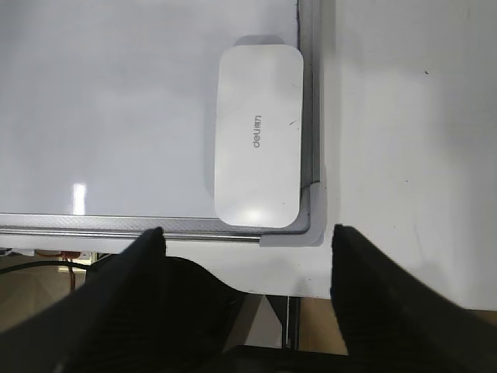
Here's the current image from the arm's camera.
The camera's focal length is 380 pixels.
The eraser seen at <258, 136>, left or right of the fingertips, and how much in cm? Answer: right 1.1 cm
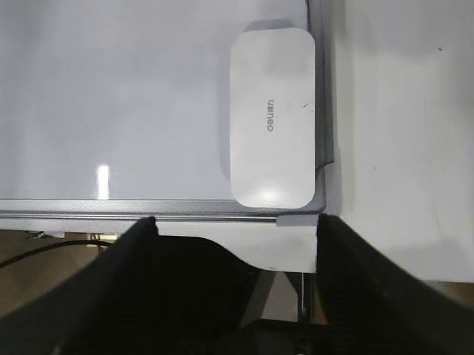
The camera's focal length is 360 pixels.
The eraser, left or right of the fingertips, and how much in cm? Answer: right 2.9 cm
